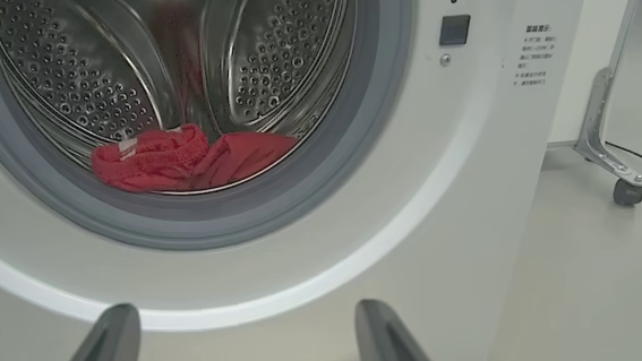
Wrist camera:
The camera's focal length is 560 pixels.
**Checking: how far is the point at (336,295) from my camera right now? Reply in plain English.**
The point at (336,295) appears at a camera distance of 49 cm.

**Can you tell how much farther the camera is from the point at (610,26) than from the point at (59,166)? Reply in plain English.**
The front-to-back separation from the point at (59,166) back to the point at (610,26) is 75 cm.

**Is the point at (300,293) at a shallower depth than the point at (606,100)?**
Yes.

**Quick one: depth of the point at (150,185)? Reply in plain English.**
The distance between the lens and the point at (150,185) is 47 cm.

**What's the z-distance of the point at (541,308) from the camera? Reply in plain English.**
The camera sees the point at (541,308) at a depth of 85 cm.

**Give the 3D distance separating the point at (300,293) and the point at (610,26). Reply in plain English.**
The distance from the point at (300,293) to the point at (610,26) is 95 cm.

